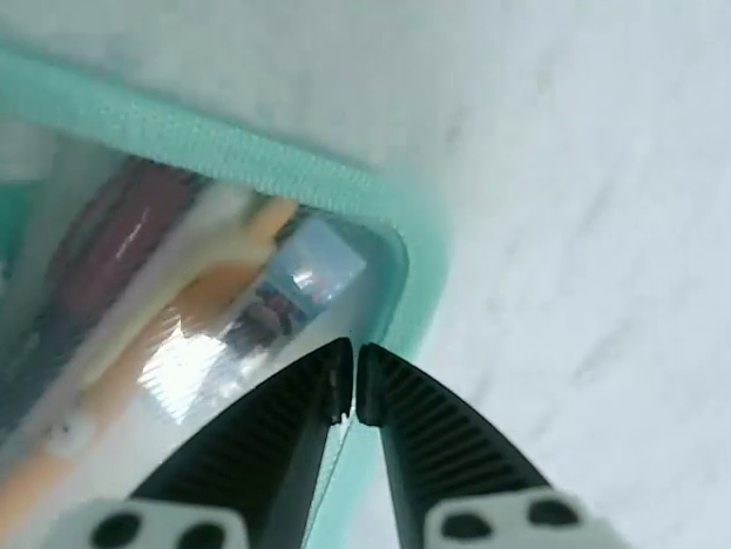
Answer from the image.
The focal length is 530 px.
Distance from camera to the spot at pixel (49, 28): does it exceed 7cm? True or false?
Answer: True
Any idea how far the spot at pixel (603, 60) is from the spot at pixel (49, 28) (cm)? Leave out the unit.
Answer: 13.8
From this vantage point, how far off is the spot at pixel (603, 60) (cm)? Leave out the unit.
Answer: 13.8
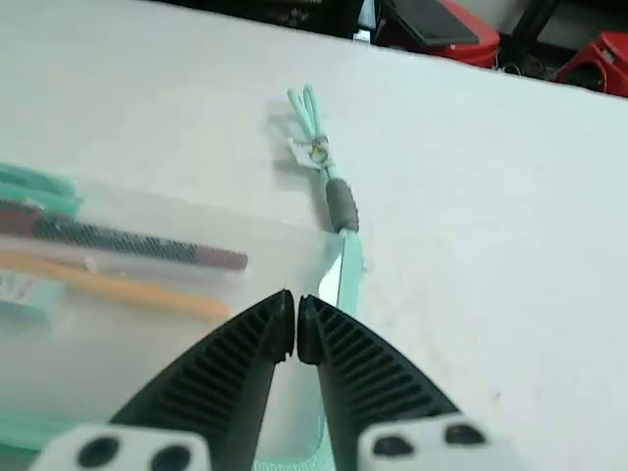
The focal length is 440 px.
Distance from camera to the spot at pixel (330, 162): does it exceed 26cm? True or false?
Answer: True
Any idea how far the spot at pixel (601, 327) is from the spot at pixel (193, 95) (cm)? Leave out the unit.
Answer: 35.1
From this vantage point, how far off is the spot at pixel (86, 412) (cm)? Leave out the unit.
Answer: 20.3
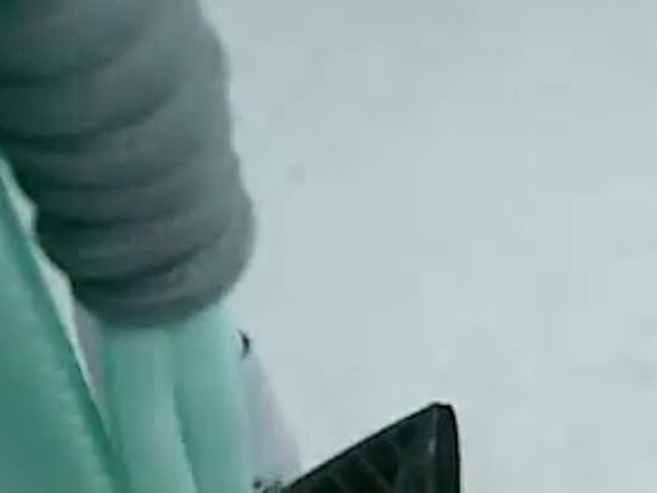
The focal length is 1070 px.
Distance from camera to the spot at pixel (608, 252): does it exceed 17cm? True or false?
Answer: True
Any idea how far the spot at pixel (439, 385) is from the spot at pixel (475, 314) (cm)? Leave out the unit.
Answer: 2.4
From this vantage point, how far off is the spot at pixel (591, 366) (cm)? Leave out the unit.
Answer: 25.9
